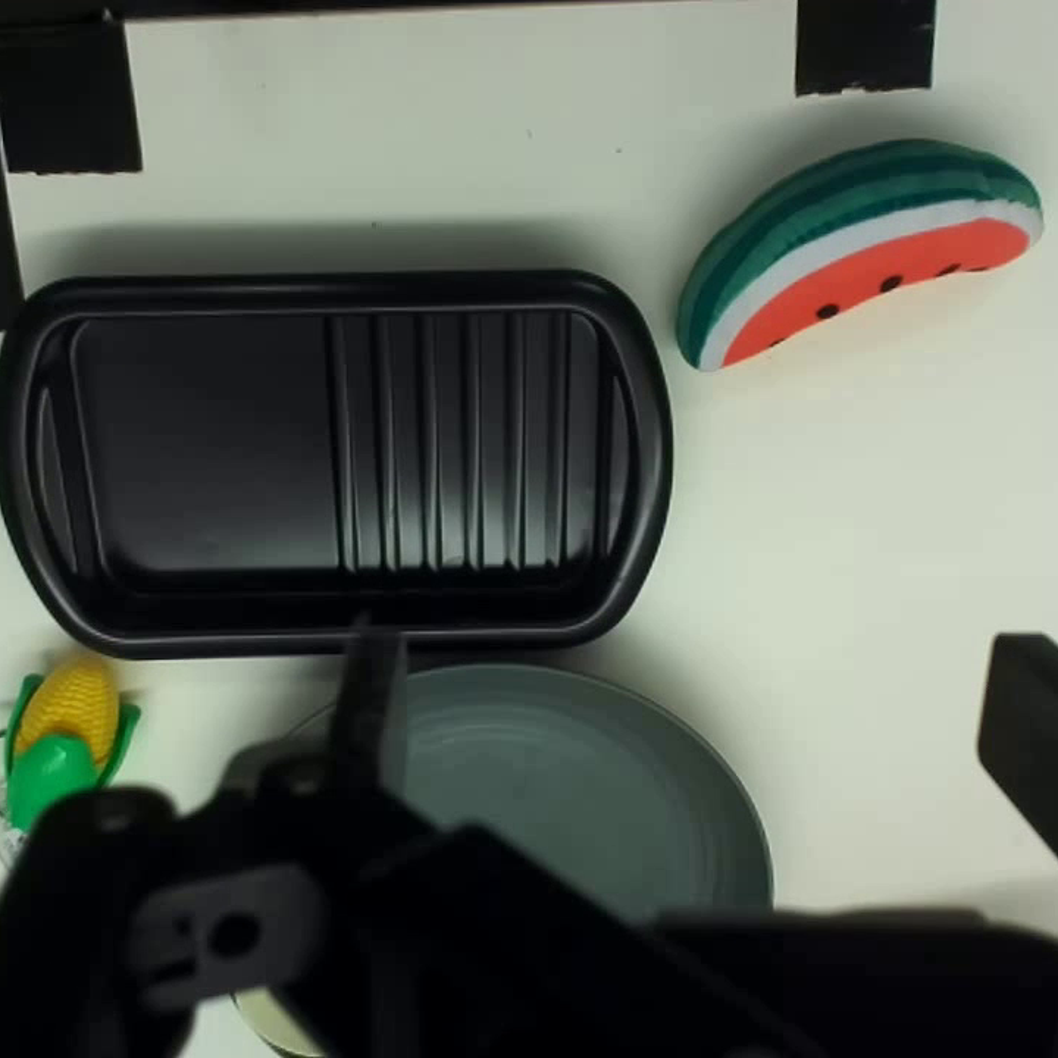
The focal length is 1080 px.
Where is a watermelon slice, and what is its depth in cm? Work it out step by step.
Position in the image: (911, 210)
Endpoints: (819, 163), (869, 298)
Size in pixels = sqrt((869 - 819)**2 + (298 - 163)**2) = 144 px
Actual size ~ 5.1 cm
Depth = focal length * actual size / size in pixels = 1080 * 5.1 / 144 = 38.2 cm
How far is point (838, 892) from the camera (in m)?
0.525
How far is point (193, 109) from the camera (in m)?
0.388
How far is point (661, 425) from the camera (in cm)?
41.1
